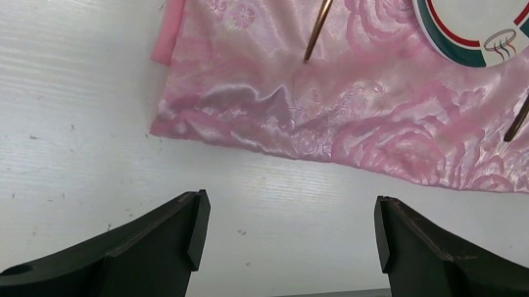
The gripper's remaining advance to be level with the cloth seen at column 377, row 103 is 190 mm.
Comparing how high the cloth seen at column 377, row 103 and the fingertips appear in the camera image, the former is higher.
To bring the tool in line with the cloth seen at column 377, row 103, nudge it right.
